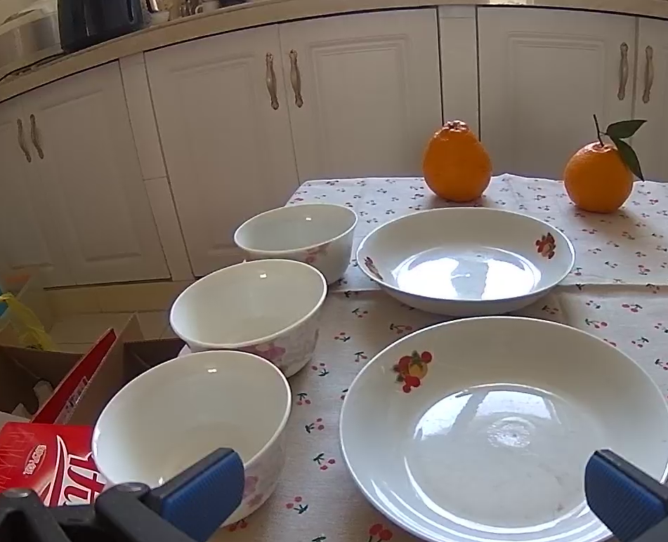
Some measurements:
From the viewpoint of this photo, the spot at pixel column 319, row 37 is 116.3 cm away.
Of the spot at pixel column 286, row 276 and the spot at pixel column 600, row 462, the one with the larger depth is the spot at pixel column 286, row 276.
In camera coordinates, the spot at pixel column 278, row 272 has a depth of 40.0 cm.
